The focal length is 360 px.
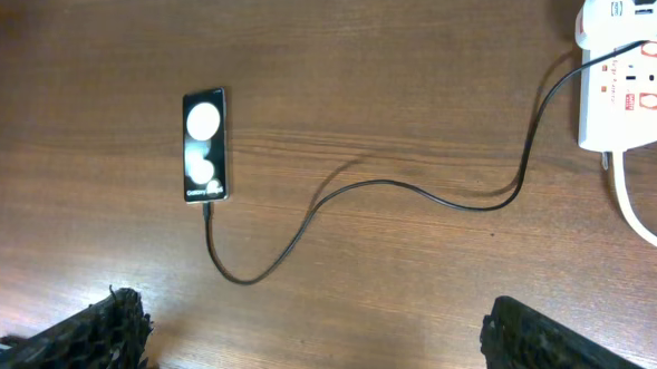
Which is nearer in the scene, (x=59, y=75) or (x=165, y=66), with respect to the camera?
(x=165, y=66)

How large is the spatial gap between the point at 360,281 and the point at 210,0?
478 mm

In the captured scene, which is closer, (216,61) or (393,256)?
(393,256)

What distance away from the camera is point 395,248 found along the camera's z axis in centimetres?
43.8

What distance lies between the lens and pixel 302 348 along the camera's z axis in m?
0.454

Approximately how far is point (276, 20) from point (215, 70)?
116 millimetres

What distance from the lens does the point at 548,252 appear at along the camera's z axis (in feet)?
1.294

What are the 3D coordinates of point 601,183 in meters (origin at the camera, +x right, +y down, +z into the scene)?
(0.290, -0.001, 0.388)

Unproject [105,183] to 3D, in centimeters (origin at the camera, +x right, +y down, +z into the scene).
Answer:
(-35.9, -0.2, 57.0)

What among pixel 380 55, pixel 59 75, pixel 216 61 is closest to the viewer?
pixel 380 55

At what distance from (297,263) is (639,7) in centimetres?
44.7

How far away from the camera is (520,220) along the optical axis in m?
0.405

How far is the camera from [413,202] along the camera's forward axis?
1.437ft

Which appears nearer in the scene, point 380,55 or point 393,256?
point 393,256

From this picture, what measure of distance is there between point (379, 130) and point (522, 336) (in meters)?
0.392

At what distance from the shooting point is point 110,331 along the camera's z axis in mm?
79

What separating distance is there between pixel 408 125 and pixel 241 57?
0.875ft

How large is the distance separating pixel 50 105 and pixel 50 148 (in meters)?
0.081

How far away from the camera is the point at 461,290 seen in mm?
413

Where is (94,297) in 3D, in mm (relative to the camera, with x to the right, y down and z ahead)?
(-363, 175, 550)

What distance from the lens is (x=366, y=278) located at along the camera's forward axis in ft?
1.454

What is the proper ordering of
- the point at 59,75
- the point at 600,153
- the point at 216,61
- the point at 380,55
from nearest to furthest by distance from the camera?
the point at 600,153, the point at 380,55, the point at 216,61, the point at 59,75

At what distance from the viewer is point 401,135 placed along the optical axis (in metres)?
0.451
